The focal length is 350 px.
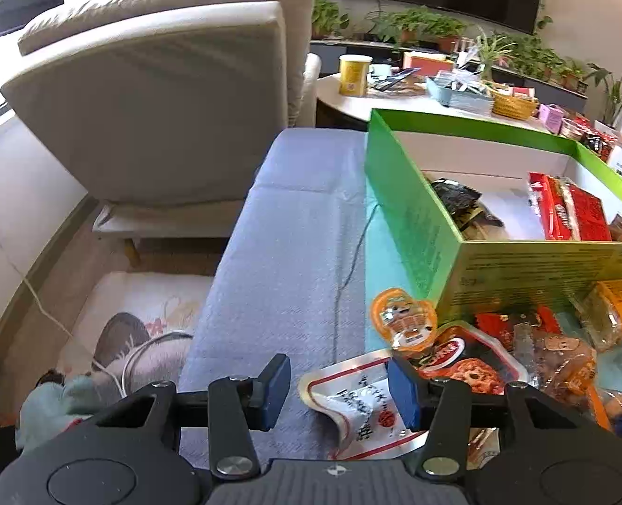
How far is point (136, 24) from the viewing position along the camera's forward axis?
1.352 feet

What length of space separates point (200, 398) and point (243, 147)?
2.123 feet

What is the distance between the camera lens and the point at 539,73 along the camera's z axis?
2.009 meters

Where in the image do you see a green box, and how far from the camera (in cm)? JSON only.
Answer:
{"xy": [544, 267], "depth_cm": 17.7}

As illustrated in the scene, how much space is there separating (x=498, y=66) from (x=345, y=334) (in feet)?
8.852

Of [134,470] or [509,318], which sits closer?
[134,470]

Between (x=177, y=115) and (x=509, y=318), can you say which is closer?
(x=509, y=318)

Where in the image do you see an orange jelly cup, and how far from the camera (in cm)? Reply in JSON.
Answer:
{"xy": [403, 316], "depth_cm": 19.5}

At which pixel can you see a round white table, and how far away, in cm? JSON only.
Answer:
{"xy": [431, 103], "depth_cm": 93.9}

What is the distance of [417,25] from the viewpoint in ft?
6.510

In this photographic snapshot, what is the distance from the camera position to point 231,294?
22.5 centimetres

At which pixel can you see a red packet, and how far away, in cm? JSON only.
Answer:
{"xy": [572, 208], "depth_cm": 24.7}

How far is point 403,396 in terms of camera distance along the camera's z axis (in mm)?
101

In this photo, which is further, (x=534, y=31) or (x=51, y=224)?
(x=534, y=31)

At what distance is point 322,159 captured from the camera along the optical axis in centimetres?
37.7

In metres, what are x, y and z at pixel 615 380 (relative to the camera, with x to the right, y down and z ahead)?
(0.212, 0.085, 0.164)

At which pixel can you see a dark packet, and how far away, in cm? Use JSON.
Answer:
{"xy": [459, 197], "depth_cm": 27.3}

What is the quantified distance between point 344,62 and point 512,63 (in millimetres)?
2006

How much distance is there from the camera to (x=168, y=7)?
1.444 ft

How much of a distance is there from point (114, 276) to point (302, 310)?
0.945 meters

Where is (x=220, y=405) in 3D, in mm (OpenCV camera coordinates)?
(-23, 38, 80)

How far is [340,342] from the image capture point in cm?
19.9

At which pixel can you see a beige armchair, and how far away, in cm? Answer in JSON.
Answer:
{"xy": [163, 107], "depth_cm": 54.8}
